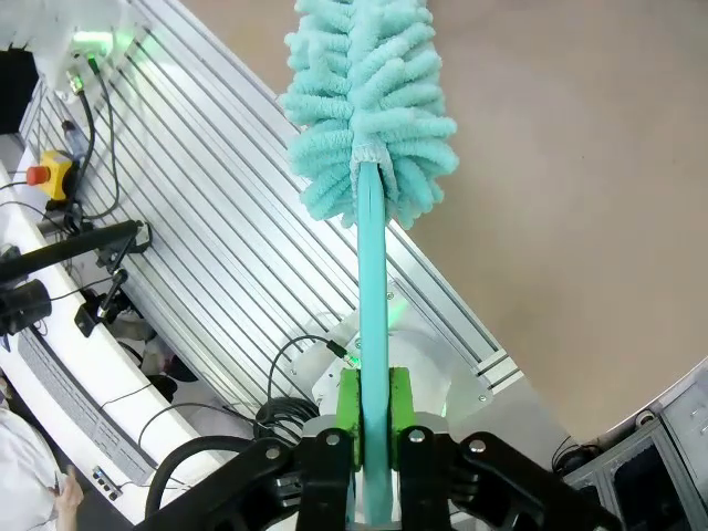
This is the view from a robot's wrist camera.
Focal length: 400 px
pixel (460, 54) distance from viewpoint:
312 millimetres
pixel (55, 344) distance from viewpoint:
663 millimetres
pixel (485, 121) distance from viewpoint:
326 millimetres
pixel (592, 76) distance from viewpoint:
285 millimetres
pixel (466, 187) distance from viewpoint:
350 millimetres
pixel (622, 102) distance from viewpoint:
283 millimetres
